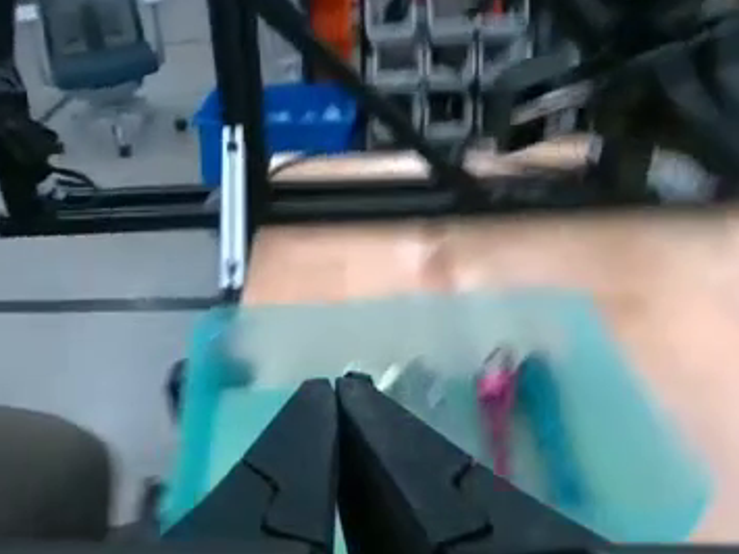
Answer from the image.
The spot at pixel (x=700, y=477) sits 33 cm from the camera.
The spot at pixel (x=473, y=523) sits 6 cm from the camera.
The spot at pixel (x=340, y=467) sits 8 cm from the camera.
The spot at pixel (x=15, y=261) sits 222 cm from the camera.
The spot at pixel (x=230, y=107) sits 61 cm from the camera.
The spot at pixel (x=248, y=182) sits 66 cm from the camera.
